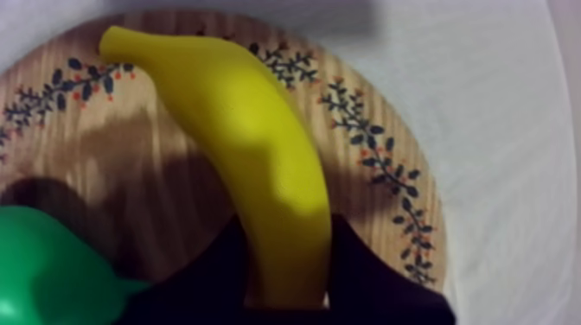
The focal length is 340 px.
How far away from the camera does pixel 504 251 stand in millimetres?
228

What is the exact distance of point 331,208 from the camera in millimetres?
166

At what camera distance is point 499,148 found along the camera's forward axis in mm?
207

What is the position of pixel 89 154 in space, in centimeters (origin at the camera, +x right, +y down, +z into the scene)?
(-9.4, -0.4, 12.9)

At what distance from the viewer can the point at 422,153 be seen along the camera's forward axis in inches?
6.74

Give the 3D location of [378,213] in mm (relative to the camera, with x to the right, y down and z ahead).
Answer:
(41, 26, 172)

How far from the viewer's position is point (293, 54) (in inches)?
5.73

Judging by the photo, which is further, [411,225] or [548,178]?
[548,178]

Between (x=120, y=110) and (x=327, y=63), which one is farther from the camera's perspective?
(x=327, y=63)

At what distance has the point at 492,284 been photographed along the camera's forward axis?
230 millimetres

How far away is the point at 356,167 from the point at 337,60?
5.3 cm

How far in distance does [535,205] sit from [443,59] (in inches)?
6.36

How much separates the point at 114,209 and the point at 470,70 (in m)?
0.216

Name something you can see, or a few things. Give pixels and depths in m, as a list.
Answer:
- pear (44,267): 0.089 m
- yellow banana (258,156): 0.102 m
- round wooden board (130,156): 0.136 m

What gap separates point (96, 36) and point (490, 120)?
0.233m

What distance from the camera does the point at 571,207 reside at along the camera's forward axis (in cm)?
26.4

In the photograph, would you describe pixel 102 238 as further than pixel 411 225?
No

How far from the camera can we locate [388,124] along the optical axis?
16.3cm
